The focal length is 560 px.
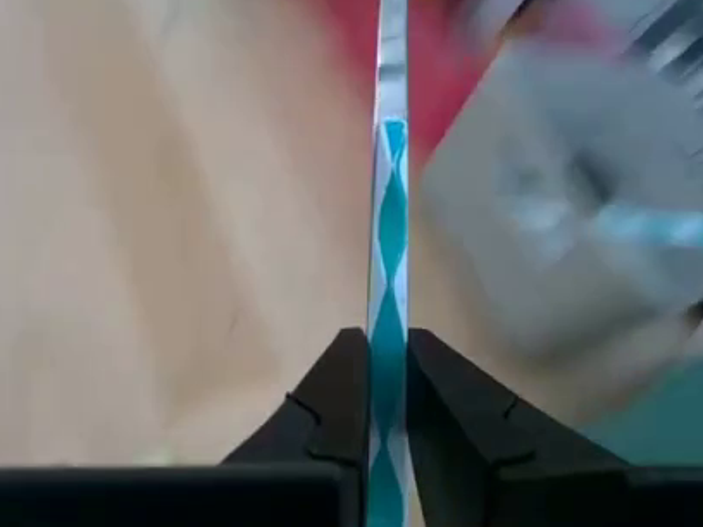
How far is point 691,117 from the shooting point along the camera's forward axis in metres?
0.359

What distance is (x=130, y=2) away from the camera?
0.904 feet

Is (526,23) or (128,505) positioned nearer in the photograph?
(128,505)

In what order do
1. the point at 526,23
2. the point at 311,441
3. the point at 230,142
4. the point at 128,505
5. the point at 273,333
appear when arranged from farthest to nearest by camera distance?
the point at 526,23 → the point at 230,142 → the point at 273,333 → the point at 311,441 → the point at 128,505

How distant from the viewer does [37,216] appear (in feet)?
0.647

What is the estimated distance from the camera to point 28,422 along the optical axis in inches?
6.47

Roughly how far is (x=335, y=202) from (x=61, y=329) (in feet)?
0.447

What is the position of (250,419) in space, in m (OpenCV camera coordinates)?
(-0.036, 0.056, 0.198)

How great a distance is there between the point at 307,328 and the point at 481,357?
0.088 metres

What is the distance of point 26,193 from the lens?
20.0 cm

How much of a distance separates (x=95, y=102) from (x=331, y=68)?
0.463 ft

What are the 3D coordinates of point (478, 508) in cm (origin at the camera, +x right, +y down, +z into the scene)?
(1.4, 2.7, 6.2)

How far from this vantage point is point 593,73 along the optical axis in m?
0.325

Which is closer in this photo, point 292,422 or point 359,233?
point 292,422

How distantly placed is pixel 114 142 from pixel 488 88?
16.7 centimetres

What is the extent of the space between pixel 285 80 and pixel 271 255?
11.5 centimetres

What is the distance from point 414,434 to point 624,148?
371 mm

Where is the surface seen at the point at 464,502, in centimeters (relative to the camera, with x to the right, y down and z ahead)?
(1.3, 2.8, 6.6)

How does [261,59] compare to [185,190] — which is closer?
[185,190]

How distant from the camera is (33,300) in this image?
0.183 meters

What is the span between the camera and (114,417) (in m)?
0.176

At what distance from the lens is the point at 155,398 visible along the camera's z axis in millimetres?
186

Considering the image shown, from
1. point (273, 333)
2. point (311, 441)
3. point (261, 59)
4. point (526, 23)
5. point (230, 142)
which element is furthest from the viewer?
point (526, 23)
